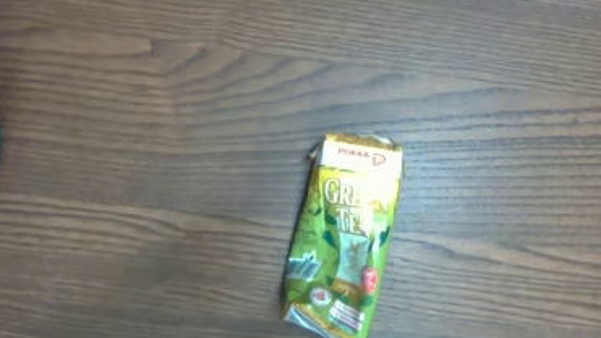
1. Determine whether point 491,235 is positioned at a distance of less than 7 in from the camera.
No
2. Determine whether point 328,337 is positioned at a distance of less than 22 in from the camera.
Yes
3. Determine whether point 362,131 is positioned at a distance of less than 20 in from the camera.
Yes
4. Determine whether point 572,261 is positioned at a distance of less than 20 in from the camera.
Yes
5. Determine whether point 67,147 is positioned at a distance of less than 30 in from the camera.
Yes
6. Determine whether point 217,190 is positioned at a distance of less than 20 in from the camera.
Yes
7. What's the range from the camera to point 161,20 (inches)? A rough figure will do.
16
